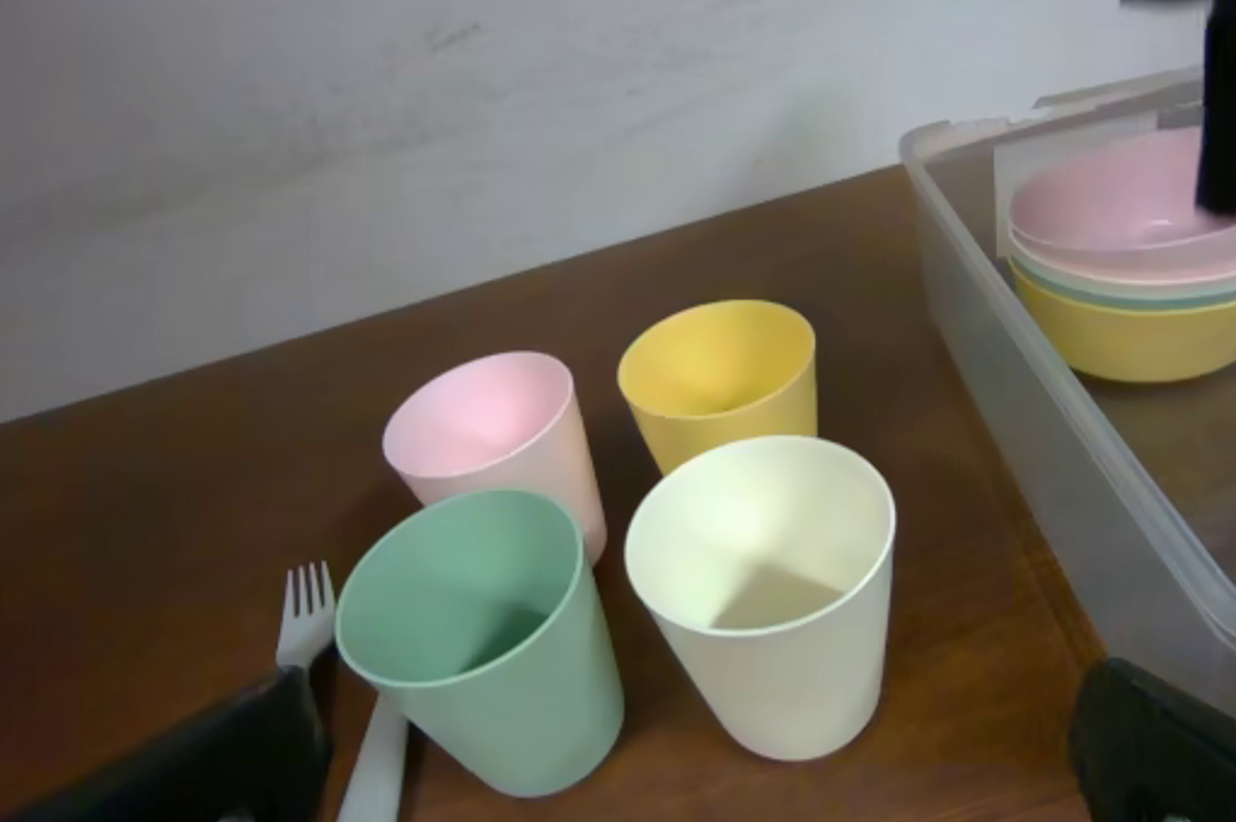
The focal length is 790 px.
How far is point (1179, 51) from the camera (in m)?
0.602
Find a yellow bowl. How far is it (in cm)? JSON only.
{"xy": [1121, 344], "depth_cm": 33.1}
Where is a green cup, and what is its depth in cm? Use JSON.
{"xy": [475, 641], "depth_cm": 29.0}
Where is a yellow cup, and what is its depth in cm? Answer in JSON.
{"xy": [717, 373], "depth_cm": 33.7}
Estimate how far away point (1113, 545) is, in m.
0.219
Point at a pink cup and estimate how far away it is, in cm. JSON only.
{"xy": [487, 433], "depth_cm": 34.0}
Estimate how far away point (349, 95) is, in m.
0.516
